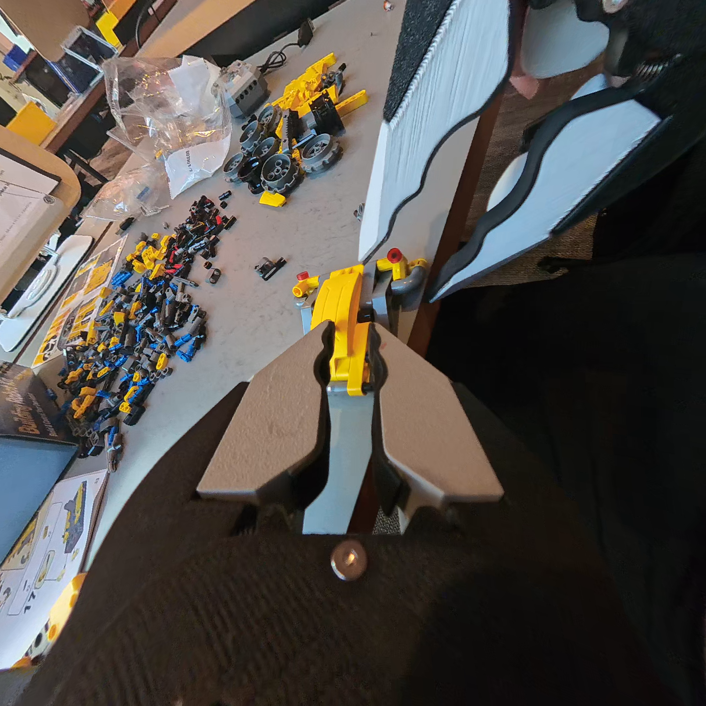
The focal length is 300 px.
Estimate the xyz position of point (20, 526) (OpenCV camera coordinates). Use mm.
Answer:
(-273, 142, 243)

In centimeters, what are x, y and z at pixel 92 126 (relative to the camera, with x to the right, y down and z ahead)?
(-123.4, -107.1, 140.1)

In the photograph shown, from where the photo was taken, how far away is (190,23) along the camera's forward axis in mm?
512

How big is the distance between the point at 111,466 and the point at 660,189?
80.0 centimetres

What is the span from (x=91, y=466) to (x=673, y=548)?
15.65 inches

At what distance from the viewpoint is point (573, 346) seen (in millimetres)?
207

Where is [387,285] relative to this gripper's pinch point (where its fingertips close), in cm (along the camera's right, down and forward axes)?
(1.9, -2.1, 0.4)

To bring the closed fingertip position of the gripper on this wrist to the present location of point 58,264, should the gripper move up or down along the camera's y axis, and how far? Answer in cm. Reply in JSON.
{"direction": "up", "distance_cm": 14.5}

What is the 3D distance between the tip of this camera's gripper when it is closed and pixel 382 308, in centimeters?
1.8

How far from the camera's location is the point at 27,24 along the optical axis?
1.214m

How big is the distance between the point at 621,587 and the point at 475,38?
267 millimetres

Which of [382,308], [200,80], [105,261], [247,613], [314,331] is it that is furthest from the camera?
[105,261]

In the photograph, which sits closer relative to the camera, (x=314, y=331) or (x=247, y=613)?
(x=247, y=613)

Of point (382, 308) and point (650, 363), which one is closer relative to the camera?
point (382, 308)

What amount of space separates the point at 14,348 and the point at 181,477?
632 millimetres

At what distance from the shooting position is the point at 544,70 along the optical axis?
0.363 ft

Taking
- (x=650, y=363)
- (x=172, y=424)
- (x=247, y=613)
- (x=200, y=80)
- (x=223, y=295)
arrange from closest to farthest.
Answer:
(x=247, y=613)
(x=650, y=363)
(x=172, y=424)
(x=223, y=295)
(x=200, y=80)

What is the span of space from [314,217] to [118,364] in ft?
0.775

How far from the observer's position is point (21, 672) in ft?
0.420

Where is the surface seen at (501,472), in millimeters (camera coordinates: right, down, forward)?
(34, 27, 68)

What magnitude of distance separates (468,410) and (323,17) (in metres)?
0.623

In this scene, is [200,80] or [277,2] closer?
[200,80]

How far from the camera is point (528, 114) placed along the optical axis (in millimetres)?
1077

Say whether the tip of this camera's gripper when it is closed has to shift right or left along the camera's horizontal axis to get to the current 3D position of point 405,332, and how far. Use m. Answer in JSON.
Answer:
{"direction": "right", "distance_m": 0.029}

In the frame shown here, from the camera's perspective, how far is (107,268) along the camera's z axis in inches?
16.54

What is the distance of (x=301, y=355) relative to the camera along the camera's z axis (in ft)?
0.351

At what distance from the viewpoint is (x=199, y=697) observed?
1.46 inches
